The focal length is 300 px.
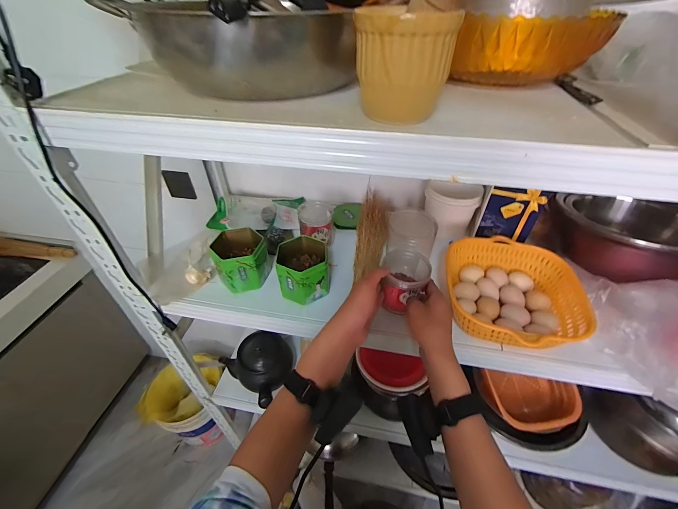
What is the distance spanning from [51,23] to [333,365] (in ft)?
1.889

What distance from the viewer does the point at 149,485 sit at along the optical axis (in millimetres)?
1218

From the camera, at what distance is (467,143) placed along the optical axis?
31.0 cm

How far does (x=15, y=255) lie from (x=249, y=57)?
1305 mm

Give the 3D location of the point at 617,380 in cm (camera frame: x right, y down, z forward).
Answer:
(46.2, 20.9, 50.3)

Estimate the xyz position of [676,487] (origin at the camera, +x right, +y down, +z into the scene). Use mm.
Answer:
(815, 561, 729)

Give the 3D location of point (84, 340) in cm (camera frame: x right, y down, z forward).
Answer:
(-99.1, 33.4, 117.4)

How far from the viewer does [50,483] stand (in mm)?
1089

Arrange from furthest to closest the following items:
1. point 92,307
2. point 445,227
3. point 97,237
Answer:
1. point 92,307
2. point 445,227
3. point 97,237

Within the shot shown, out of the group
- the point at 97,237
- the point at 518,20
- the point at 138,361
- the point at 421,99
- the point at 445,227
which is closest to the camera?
the point at 421,99

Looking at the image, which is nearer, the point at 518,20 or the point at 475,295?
the point at 518,20

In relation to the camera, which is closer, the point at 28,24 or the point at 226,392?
the point at 28,24

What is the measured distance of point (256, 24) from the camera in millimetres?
348

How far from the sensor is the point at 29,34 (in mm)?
357

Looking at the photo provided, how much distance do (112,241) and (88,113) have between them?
229 mm

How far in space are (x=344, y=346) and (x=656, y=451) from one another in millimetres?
846

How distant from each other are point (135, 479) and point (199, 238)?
117.8cm

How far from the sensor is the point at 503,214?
63.4 cm

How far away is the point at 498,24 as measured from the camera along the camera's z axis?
13.43 inches

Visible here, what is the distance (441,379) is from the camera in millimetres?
390

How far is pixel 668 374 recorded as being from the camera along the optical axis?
1.450 feet

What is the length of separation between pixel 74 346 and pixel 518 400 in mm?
1524

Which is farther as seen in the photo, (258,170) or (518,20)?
(258,170)
